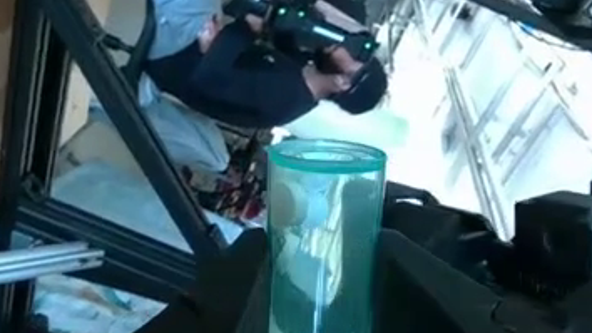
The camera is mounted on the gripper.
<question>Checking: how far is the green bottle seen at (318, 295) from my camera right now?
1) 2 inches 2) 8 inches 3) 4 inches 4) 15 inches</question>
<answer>3)</answer>
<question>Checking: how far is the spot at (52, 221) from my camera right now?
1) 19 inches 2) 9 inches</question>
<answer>1)</answer>
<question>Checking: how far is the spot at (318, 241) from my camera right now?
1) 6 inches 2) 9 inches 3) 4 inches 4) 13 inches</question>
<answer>3)</answer>
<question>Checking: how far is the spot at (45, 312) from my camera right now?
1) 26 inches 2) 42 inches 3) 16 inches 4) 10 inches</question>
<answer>1)</answer>
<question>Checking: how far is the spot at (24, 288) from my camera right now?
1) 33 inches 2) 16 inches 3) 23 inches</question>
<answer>3)</answer>
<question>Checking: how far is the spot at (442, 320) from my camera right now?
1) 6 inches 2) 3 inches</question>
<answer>2)</answer>
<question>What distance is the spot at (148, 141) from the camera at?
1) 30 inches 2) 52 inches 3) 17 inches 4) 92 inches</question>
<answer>3)</answer>
